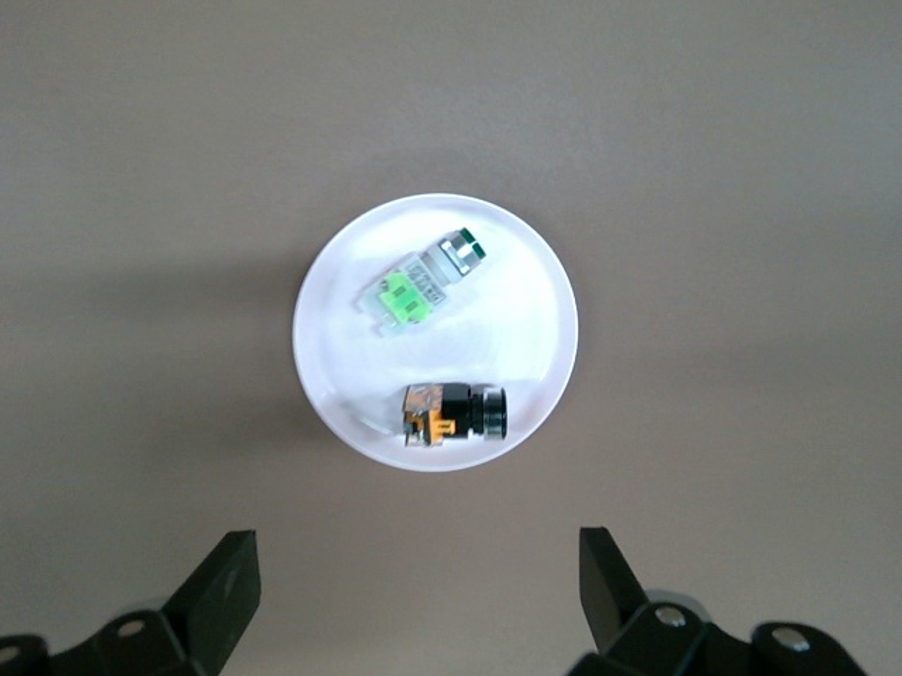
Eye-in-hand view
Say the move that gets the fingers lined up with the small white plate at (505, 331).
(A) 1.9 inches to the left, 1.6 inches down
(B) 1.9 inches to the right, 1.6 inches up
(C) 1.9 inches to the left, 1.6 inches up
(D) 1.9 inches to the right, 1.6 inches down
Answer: (B)
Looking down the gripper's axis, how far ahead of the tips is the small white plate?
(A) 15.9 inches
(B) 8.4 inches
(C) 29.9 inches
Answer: (B)
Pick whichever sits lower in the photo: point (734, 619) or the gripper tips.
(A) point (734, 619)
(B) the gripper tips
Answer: (A)
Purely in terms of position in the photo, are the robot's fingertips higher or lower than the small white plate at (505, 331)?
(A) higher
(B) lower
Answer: (B)
